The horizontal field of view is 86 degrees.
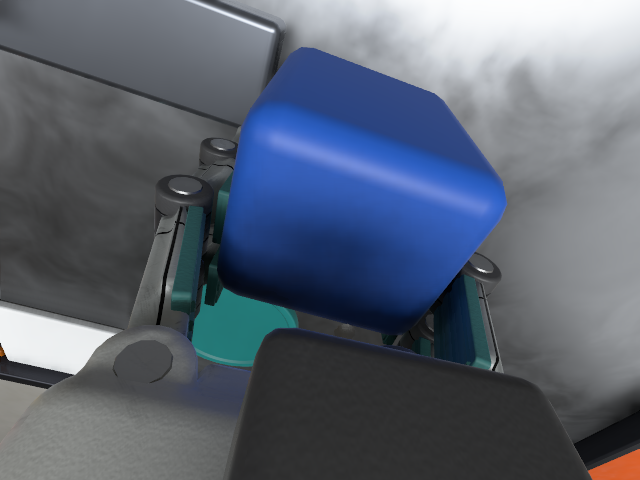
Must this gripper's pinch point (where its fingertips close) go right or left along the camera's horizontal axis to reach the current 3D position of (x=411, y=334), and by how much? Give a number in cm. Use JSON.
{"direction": "right", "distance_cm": 3.1}

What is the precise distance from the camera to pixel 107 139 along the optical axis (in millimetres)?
212

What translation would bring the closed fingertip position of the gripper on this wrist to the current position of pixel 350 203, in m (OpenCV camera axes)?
(0.005, 0.003, -0.079)

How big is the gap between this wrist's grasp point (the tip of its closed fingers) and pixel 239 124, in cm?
6.3

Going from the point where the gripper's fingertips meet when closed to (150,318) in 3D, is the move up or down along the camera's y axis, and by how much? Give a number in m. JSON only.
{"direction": "down", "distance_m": 0.025}

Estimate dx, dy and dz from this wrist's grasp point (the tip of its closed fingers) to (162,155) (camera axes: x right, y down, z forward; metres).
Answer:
(-0.100, -0.043, 0.066)

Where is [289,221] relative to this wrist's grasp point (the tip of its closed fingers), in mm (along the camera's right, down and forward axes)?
(-7, 6, -75)

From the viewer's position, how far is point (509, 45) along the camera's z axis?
16.7cm

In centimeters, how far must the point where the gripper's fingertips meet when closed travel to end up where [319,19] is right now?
9.7

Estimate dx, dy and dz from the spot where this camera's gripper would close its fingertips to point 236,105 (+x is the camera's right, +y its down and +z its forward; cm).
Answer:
(-4.0, -5.3, 1.1)

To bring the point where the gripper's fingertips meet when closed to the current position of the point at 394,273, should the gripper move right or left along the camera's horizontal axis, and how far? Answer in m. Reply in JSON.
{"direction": "right", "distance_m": 0.017}

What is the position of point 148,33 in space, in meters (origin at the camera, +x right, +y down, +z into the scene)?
(-0.072, -0.087, 0.145)

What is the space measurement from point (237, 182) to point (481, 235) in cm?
5.4

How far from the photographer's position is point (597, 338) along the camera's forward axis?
0.964ft

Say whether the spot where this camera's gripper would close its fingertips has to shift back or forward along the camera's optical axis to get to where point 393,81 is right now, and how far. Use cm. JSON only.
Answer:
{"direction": "back", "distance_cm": 3.7}

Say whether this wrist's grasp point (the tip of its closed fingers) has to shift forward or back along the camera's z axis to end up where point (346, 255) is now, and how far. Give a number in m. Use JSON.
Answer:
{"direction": "back", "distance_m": 0.070}

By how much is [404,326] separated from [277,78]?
72mm

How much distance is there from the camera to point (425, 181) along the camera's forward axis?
6.8 centimetres

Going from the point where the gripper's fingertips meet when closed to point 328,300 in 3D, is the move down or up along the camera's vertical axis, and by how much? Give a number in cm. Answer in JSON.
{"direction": "down", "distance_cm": 2.6}

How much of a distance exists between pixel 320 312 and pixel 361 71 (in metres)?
0.076
